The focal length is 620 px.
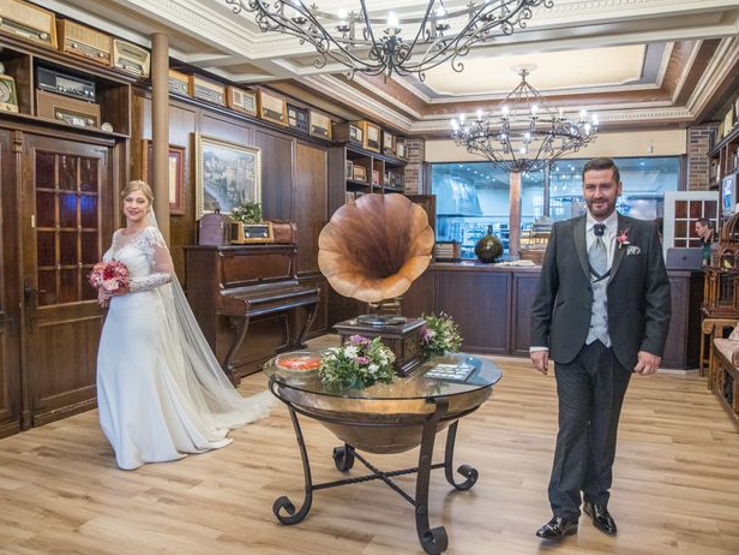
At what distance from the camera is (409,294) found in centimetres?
663

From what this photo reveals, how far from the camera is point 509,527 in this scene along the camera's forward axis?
8.42 feet

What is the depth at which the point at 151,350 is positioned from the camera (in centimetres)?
339

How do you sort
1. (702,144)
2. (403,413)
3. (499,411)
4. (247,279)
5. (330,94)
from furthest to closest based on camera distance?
(702,144) > (330,94) > (247,279) > (499,411) > (403,413)

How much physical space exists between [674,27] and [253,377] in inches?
167

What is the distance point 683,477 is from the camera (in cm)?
311

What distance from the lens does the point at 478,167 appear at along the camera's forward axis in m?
9.56

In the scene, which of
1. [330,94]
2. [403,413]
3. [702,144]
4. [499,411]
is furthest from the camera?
[702,144]

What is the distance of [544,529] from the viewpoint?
2.46 m

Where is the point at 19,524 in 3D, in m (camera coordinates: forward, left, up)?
(2.58, 1.46, -1.03)

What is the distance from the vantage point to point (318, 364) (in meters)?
2.68

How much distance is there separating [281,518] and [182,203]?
3243 mm

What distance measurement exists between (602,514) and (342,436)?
1119 mm

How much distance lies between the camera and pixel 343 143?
7457 millimetres

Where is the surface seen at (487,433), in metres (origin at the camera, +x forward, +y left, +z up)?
(3.84, -0.73, -0.97)

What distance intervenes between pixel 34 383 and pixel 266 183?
3.13 metres

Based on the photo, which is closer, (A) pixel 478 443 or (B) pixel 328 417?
(B) pixel 328 417

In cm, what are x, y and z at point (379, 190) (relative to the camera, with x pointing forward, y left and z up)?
(869, -14, 122)

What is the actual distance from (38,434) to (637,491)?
3.39 meters

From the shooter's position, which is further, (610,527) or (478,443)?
(478,443)

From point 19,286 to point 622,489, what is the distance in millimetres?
3565

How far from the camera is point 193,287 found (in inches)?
201

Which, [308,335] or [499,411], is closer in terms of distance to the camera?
[499,411]
